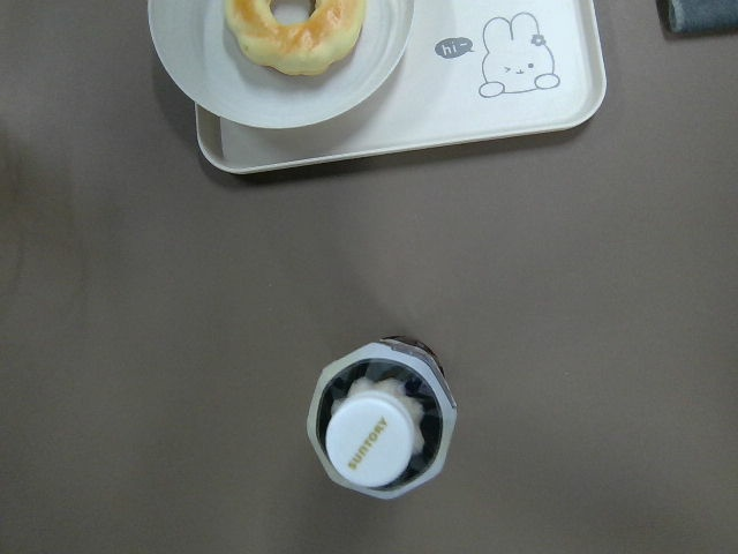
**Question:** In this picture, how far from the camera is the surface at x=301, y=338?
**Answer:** 39.9 cm

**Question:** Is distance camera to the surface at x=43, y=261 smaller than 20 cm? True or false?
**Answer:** false

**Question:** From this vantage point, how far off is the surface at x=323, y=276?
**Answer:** 40.2 cm

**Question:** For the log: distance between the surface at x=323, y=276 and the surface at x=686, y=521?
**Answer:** 30.4 cm

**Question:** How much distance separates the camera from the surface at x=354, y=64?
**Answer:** 41.1 cm

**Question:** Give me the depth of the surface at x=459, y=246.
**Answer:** 39.5 cm

